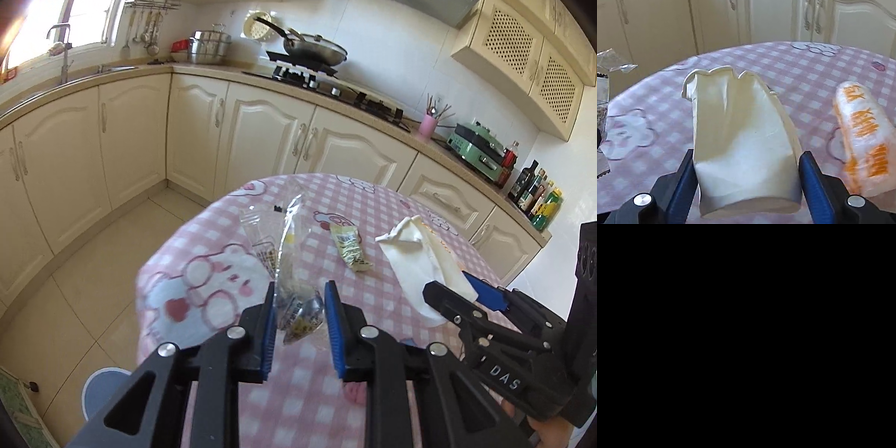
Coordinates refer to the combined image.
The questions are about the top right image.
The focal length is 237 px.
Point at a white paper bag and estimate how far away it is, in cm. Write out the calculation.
Location: (740, 142)
Opposite edges: (693, 148), (796, 133)
Size in the image = √((796 - 693)² + (148 - 133)²) = 104 px
Actual size ≈ 5.5 cm
Depth = focal length · actual size / size in the image = 237 · 5.5 / 104 = 12.5 cm
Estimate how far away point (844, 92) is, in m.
0.208
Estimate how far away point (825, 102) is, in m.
0.260
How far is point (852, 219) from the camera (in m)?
0.068
